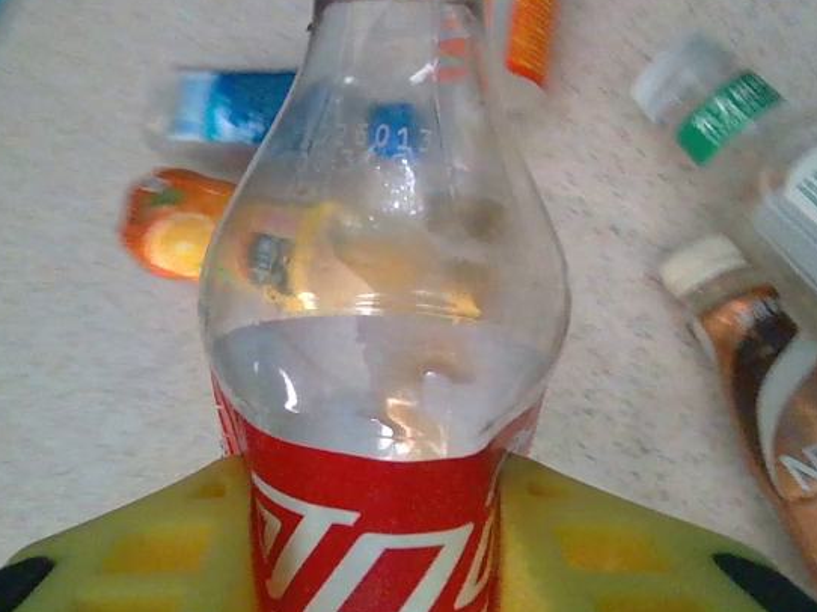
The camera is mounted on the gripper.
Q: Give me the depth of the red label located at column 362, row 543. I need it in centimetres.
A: 6.7 centimetres.
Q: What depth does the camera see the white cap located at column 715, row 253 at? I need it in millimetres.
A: 245 millimetres.
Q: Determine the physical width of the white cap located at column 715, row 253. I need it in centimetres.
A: 1.8 centimetres.
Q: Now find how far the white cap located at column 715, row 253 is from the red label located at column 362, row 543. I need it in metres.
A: 0.233 metres.
